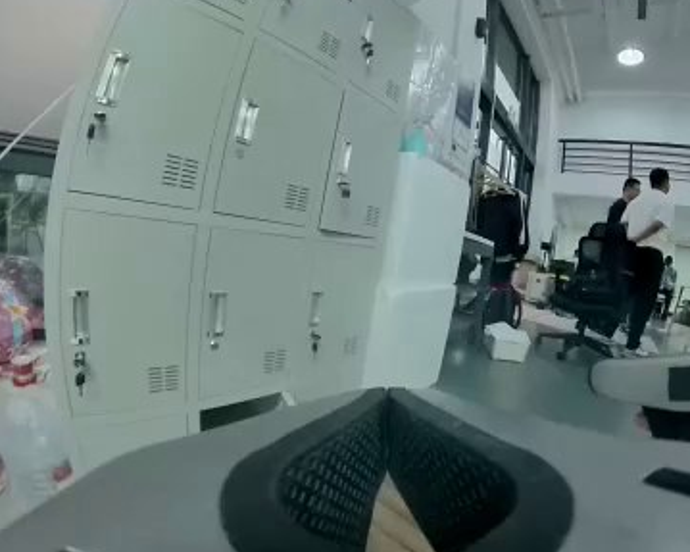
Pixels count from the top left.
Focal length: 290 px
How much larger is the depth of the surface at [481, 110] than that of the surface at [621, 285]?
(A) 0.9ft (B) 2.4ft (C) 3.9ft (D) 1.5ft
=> C
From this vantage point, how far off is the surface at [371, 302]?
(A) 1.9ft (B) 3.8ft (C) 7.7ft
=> B
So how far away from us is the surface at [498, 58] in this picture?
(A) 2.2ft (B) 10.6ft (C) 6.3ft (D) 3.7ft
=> B
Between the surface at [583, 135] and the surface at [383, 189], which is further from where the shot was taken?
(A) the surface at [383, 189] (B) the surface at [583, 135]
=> B
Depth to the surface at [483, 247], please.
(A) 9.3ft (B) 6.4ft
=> B
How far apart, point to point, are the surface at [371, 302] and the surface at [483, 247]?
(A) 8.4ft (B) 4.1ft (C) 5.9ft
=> B
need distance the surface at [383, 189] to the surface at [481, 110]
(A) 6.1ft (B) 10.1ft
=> B
